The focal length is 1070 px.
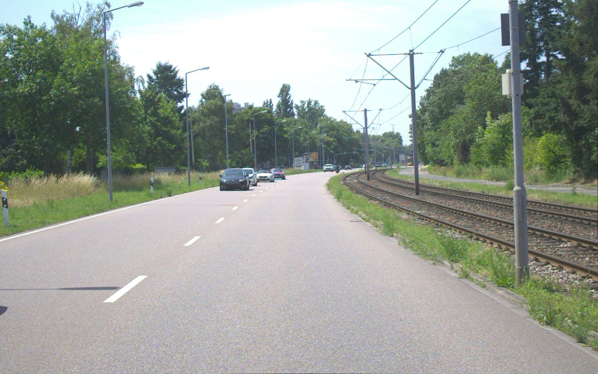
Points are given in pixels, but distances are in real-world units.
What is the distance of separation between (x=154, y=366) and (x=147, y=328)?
2.02m

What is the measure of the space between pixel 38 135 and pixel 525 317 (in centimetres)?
5997

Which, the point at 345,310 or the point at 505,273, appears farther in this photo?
the point at 505,273

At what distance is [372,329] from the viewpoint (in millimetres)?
10077

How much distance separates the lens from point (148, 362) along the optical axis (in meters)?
8.38

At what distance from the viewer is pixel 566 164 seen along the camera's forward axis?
73338 mm

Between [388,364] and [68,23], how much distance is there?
68.9m

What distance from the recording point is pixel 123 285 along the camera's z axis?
541 inches

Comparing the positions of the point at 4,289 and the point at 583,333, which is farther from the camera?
the point at 4,289

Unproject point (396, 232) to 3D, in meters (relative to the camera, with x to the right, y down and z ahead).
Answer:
(2.27, 1.13, 24.42)

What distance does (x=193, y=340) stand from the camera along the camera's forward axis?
9396 millimetres

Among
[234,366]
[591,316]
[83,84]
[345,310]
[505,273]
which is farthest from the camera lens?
[83,84]

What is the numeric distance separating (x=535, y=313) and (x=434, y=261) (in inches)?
252

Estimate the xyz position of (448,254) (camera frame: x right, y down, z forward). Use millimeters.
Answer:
(2475, 1153, 17487)

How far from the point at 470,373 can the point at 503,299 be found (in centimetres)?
452

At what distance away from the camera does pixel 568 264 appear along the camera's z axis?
52.0 ft

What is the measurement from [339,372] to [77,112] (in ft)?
200

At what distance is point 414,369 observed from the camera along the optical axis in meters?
8.05

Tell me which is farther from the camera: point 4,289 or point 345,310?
point 4,289

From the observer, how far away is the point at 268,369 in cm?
803

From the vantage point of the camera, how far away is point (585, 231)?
23046 millimetres

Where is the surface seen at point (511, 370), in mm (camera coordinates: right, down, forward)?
(1612, 1395, 8014)

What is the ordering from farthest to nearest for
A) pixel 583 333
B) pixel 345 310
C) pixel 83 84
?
1. pixel 83 84
2. pixel 345 310
3. pixel 583 333
